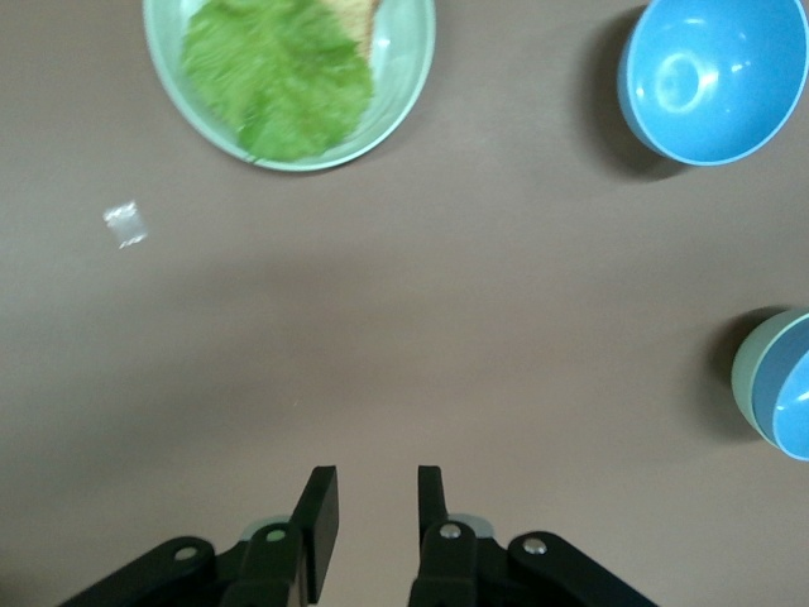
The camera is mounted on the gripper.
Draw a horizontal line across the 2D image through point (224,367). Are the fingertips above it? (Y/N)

N

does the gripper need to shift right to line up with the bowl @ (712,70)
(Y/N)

Y

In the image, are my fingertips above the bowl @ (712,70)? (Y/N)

N

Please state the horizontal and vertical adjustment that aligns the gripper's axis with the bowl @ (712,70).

right by 24.7 centimeters / up by 22.9 centimeters

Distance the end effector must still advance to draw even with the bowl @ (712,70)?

23.6 centimeters

